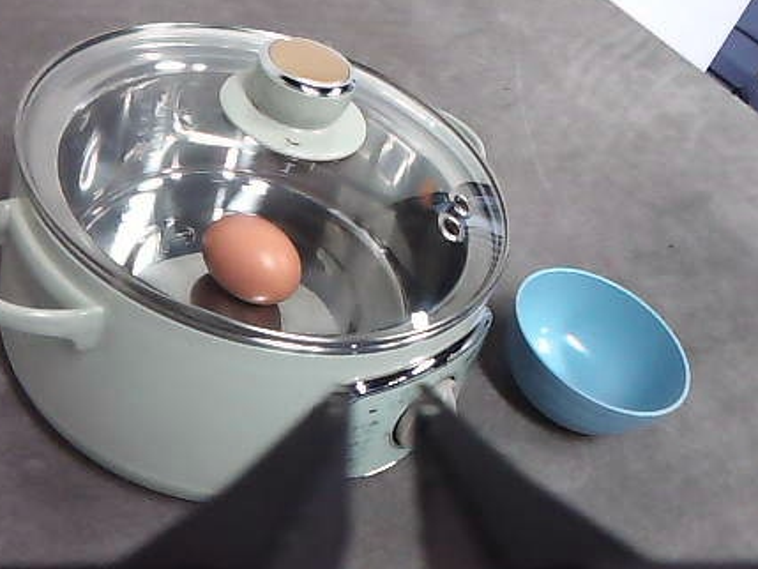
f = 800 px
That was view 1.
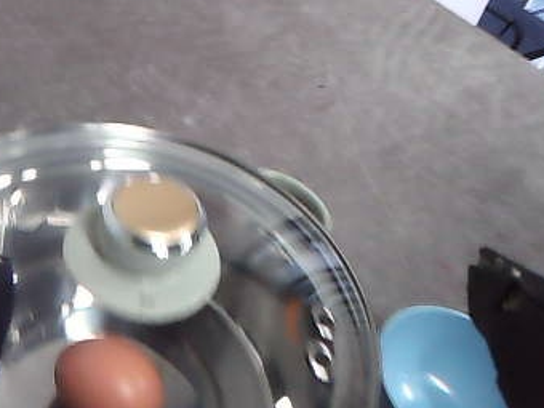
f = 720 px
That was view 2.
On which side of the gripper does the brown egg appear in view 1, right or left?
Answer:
Left.
